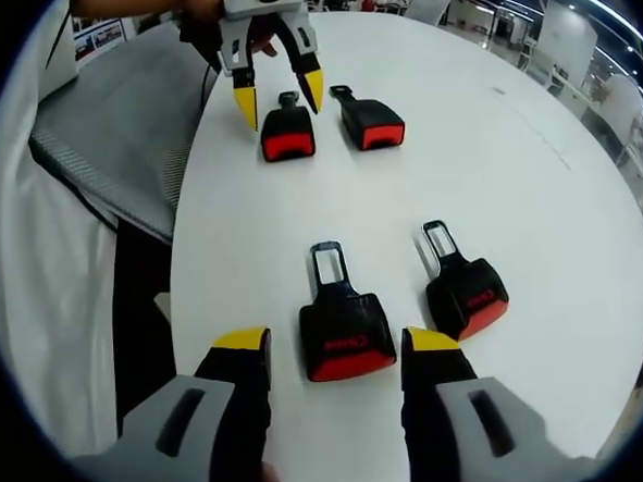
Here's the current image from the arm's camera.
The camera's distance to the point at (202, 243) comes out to 0.17 m.
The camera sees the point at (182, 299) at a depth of 0.15 m.
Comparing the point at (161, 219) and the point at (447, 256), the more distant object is the point at (161, 219).
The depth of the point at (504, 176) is 0.20 m.
